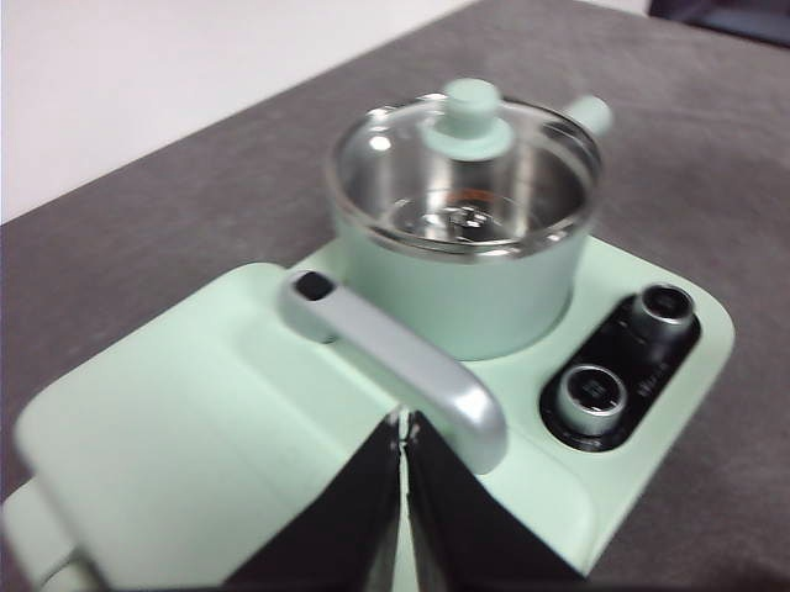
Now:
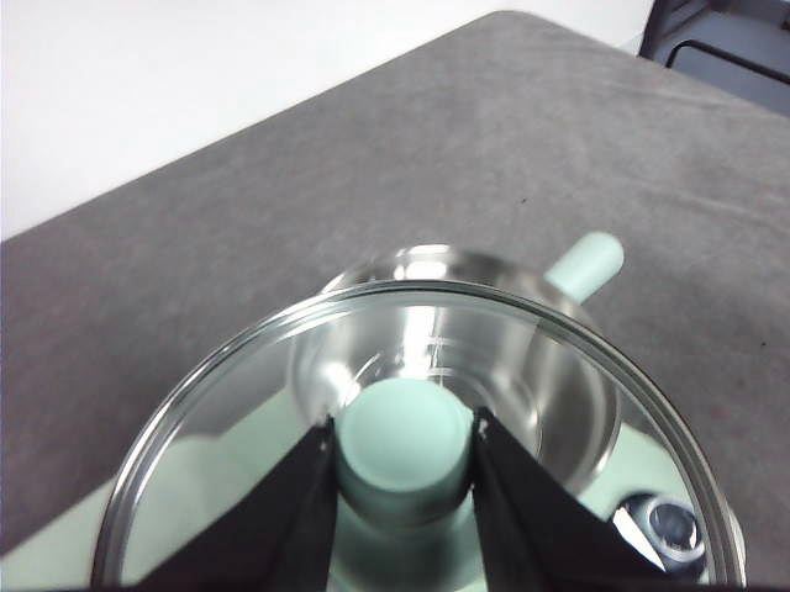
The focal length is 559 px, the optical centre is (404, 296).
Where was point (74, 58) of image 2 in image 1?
[139, 22]
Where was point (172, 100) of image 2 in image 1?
[218, 63]
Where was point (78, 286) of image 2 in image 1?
[149, 209]
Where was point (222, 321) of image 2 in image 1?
[271, 225]
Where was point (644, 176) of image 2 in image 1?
[641, 99]
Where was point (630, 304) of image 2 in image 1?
[629, 192]
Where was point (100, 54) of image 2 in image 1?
[160, 19]
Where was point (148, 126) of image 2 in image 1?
[200, 86]
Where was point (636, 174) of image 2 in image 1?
[632, 98]
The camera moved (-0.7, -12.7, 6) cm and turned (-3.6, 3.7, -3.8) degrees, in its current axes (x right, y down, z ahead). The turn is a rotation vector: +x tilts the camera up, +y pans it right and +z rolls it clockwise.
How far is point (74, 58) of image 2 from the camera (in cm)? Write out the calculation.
Match in image 1: (139, 22)
Lens distortion: small
With the camera's turn undone = (139, 22) rotated by (3.6, -3.7, 3.8) degrees = (104, -53)
Shift in y = -53 - 58 = -111 px
Pixels from centre = -53 - 296 = -349 px
Depth = (focal length * move down - pixels from centre * move ahead) / shift = (559 * (-12.7) - (-349) * 6) / (-111) = (-7099.3 - (-2094)) / (-111) = -5005.3 / (-111) = 45.1 cm
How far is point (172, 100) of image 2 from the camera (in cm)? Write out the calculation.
Match in image 1: (218, 63)
Lens distortion: small
With the camera's turn undone = (218, 63) rotated by (3.6, -3.7, 3.8) degrees = (189, 1)
Shift in y = 1 - 100 = -99 px
Pixels from centre = 1 - 296 = -295 px
Depth = (focal length * move down - pixels from centre * move ahead) / shift = (559 * (-12.7) - (-295) * 6) / (-99) = (-7099.3 - (-1770)) / (-99) = -5329.3 / (-99) = 53.8 cm
